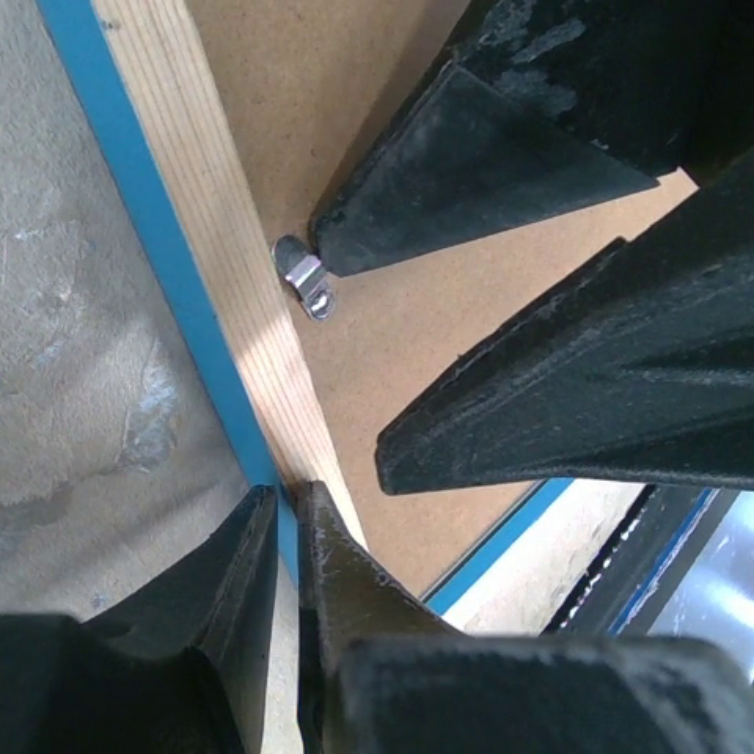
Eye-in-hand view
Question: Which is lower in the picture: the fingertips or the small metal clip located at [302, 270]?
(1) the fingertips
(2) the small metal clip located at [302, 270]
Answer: 1

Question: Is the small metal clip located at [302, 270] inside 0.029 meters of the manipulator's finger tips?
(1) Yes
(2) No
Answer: 2

